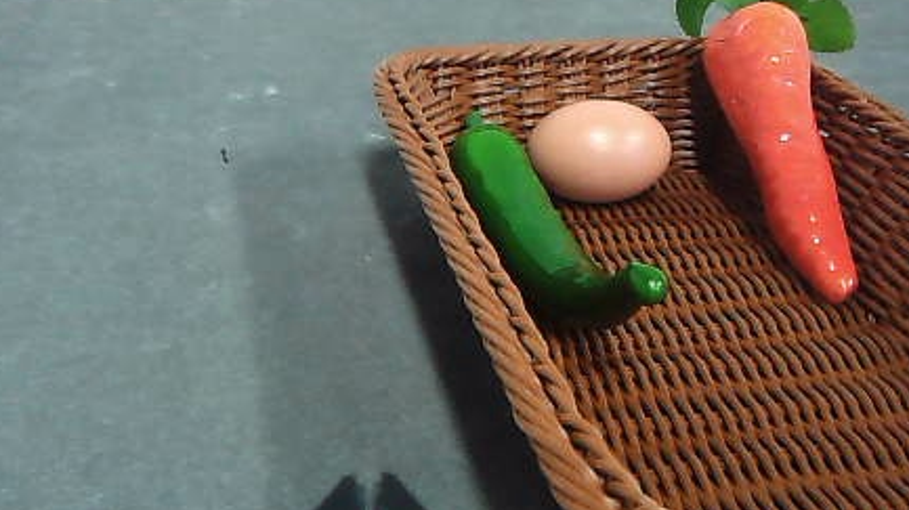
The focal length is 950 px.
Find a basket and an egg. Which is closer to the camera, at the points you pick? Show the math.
Basket: pixel (777, 464), depth ≈ 28.2 cm
Egg: pixel (595, 150), depth ≈ 38.8 cm
Compare the depths: 28.2 < 38.8
Closer to the camera: basket
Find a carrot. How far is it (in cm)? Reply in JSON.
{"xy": [758, 59], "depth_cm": 39.0}
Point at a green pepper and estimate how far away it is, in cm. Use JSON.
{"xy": [557, 275], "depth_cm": 31.7}
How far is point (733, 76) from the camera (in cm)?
39.7
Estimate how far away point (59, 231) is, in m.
0.407
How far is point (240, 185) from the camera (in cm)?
44.5
